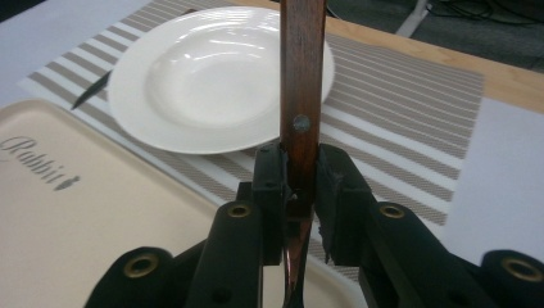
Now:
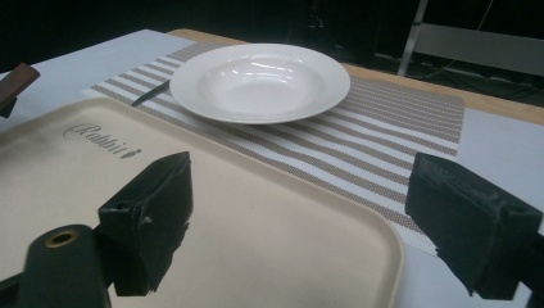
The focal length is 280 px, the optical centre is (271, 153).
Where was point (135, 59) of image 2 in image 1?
[83, 28]
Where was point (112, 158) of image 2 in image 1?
[45, 190]
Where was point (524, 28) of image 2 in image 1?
out of view
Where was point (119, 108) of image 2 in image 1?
[58, 114]
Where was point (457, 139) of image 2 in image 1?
[463, 152]
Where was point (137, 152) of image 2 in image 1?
[75, 180]
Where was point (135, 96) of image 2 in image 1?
[79, 89]
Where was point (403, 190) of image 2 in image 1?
hidden
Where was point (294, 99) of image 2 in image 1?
[266, 93]
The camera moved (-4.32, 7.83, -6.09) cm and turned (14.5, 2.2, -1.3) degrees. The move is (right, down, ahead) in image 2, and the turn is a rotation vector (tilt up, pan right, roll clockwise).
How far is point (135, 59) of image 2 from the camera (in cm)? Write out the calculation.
In image 1: (83, 28)
Lens distortion: small
Without the rotation = (83, 28) rotated by (-14.5, -2.2, 1.3) degrees = (84, 100)
Shift in x = 84 - 135 = -51 px
Pixels from centre = 84 - 271 = -187 px
Depth = (focal length × move right - pixels from centre × move ahead) / shift = (280 × (-4.32) - (-187) × (-6.09)) / (-51) = (-1209.6 - 1138.83) / (-51) = -2348.43 / (-51) = 46.0 cm
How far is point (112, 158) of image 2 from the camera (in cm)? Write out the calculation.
In image 1: (45, 190)
Lens distortion: small
Without the rotation = (45, 190) rotated by (-14.5, -2.2, 1.3) degrees = (8, 263)
Shift in y = 263 - 158 = 105 px
Pixels from centre = 263 - 153 = 110 px
Depth = (focal length × move down - pixels from centre × move ahead) / shift = (280 × 7.83 - 110 × (-6.09)) / 105 = (2192.4 - (-669.9)) / 105 = 2862.3 / 105 = 27.3 cm
